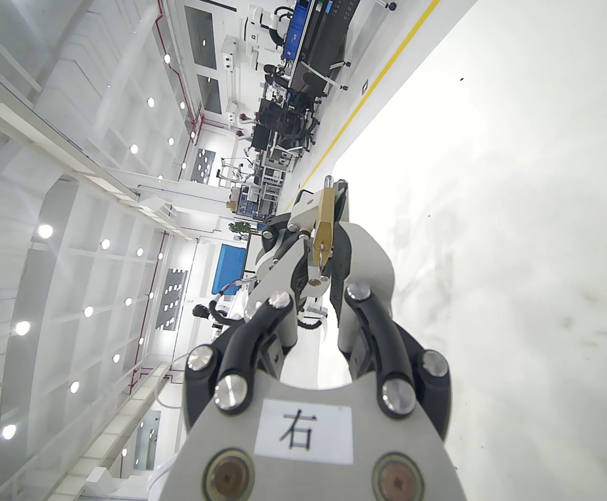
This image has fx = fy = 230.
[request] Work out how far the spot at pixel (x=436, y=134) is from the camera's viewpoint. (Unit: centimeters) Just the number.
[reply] 31.8
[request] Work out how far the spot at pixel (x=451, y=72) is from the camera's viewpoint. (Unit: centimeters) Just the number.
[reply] 30.4
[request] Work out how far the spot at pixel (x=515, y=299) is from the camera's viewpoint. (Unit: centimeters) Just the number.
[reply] 18.8
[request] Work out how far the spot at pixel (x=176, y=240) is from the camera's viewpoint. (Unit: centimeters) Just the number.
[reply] 709.4
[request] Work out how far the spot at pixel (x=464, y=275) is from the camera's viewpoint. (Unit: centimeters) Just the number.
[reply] 24.4
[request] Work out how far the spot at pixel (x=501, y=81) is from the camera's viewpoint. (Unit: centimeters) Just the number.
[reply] 23.2
